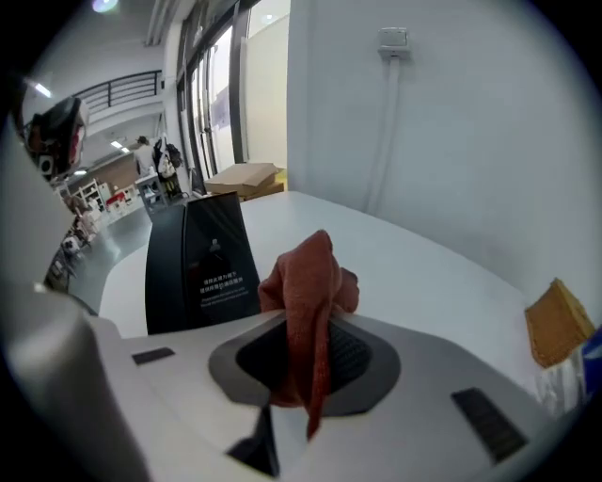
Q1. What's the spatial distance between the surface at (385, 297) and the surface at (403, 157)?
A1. Straight line: 0.375 m.

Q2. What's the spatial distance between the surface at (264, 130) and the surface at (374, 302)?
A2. Straight line: 1.300 m.

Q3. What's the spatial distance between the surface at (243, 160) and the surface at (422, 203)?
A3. Straight line: 1.428 m.

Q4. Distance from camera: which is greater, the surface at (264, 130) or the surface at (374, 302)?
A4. That would be the surface at (264, 130).

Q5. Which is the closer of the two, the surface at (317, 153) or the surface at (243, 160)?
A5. The surface at (317, 153), by the look of it.

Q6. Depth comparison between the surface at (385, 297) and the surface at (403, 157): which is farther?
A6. The surface at (403, 157) sits farther back.

